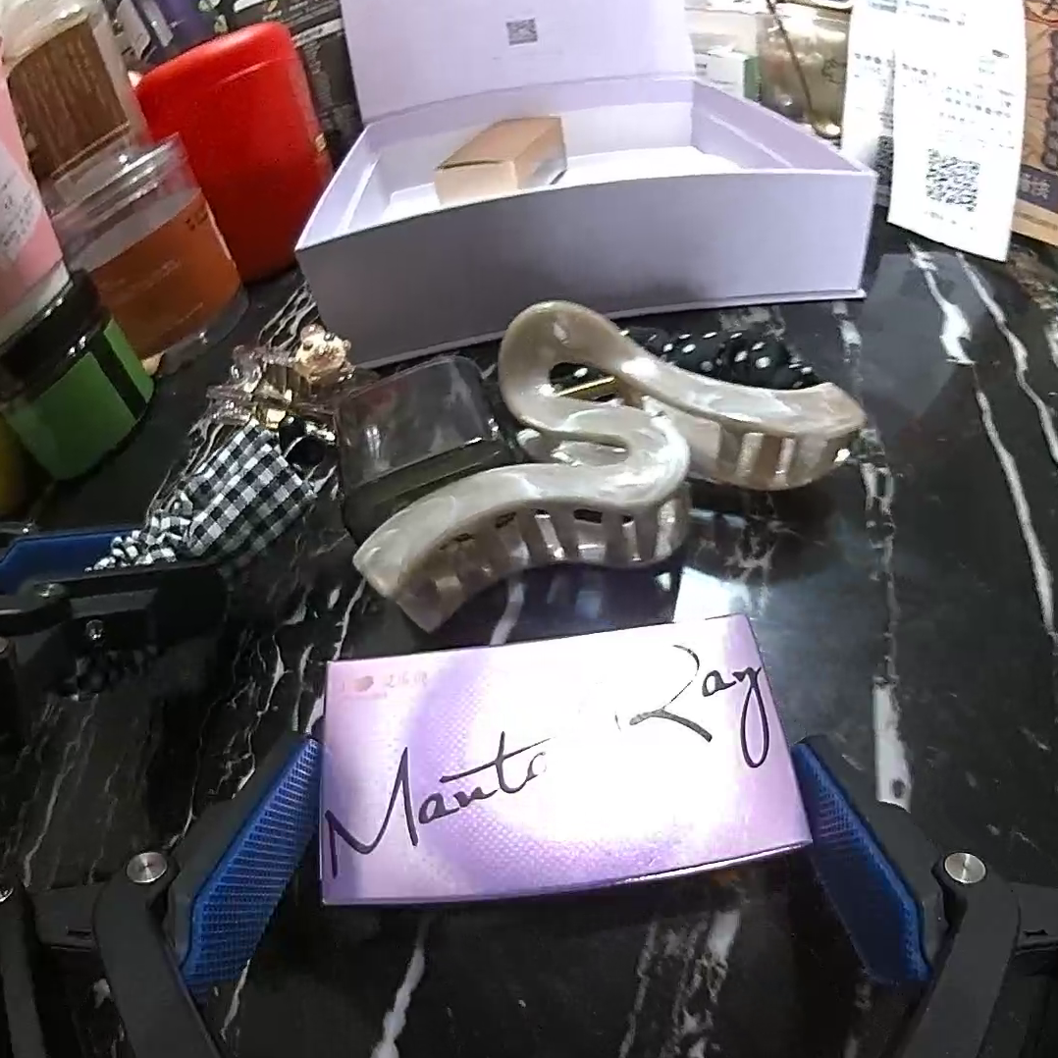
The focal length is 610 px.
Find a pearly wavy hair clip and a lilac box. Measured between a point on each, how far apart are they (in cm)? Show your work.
Pearly wavy hair clip: pixel (605, 497), depth ≈ 12.3 cm
Lilac box: pixel (609, 758), depth ≈ 10.4 cm
Difference across the image ≈ 4.8 cm
Depth difference = 12.3 - 10.4 = 1.9 cm
Straight-line distance = √(difference across the image² + depth difference²) = √(4.8² + 1.9²) = 5.2 cm
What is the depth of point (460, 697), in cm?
11.2
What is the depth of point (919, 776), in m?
0.113
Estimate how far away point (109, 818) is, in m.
0.126
